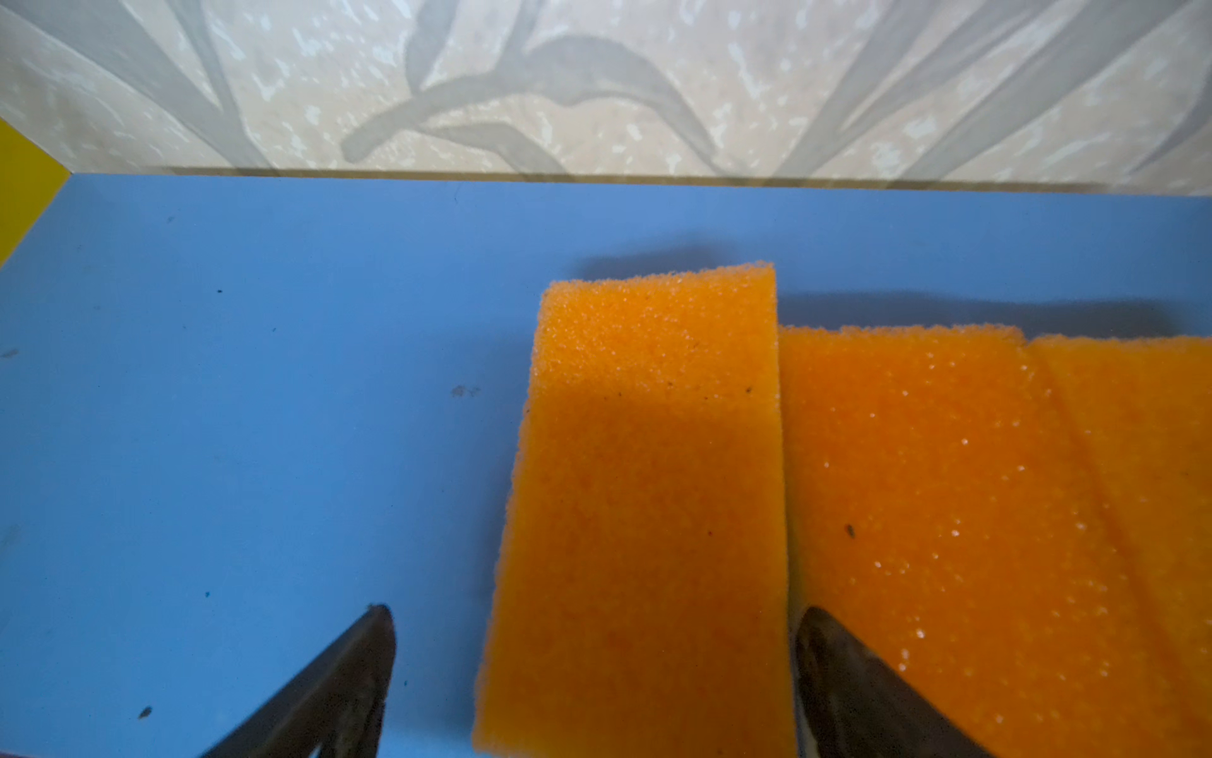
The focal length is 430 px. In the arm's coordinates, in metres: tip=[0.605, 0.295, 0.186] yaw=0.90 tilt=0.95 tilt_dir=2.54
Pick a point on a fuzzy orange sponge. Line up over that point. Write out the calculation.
Fuzzy orange sponge: at (637, 659)
Going straight down, the gripper lands at: (594, 625)
Gap right in the picture ≈ 0.009 m
Gap up in the picture ≈ -0.006 m
Picture right, in the arm's axes = (cos(yaw), sin(yaw)) = (cos(0.90), sin(0.90)) = (0.622, 0.783)
Picture up, in the arm's axes = (-sin(yaw), cos(yaw)) = (-0.783, 0.622)
Move = gap right × picture right + gap up × picture up = 0.009 × (0.622, 0.783) + (-0.006) × (-0.783, 0.622) = (0.010, 0.003) m
Goal = tip + move = (0.605, 0.295) + (0.010, 0.003) = (0.615, 0.298) m
Distance to move = √(0.010² + 0.003²) = 0.010 m
Lined up before the move (within 0.02 m)? 0.010 < 0.02, so yes
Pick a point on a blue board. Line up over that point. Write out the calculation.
Blue board: at (267, 343)
Going straight down, the gripper lands at: (594, 625)
Gap right in the picture ≈ -0.127 m
Gap up in the picture ≈ 0.087 m
Picture right, in the arm's axes = (cos(yaw), sin(yaw)) = (cos(0.90), sin(0.90)) = (0.622, 0.783)
Picture up, in the arm's axes = (-sin(yaw), cos(yaw)) = (-0.783, 0.622)
Move = gap right × picture right + gap up × picture up = -0.127 × (0.622, 0.783) + 0.087 × (-0.783, 0.622) = (-0.147, -0.045) m
Goal = tip + move = (0.605, 0.295) + (-0.147, -0.045) = (0.458, 0.250) m
Distance to move = √((-0.147)² + (-0.045)²) = 0.154 m
Lined up before the move (within 0.02 m)? 0.154 ≥ 0.02, so no
